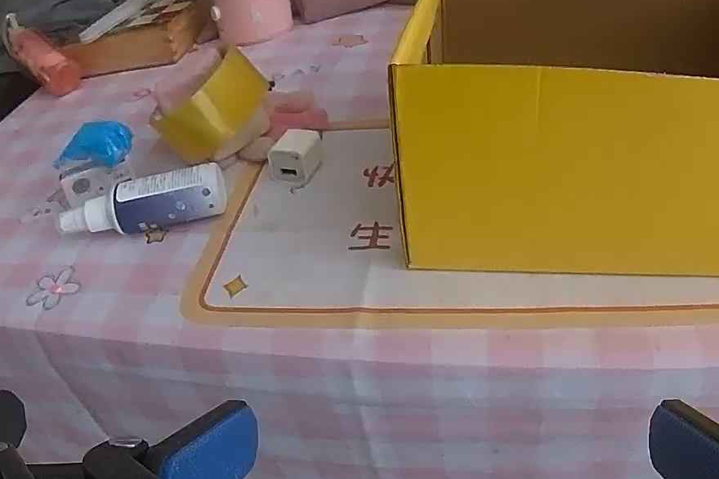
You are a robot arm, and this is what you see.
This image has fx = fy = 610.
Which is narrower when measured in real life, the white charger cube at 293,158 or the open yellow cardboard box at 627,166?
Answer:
the white charger cube
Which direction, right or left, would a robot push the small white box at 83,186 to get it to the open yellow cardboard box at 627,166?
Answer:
right
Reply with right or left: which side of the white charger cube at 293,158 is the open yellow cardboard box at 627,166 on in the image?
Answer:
right
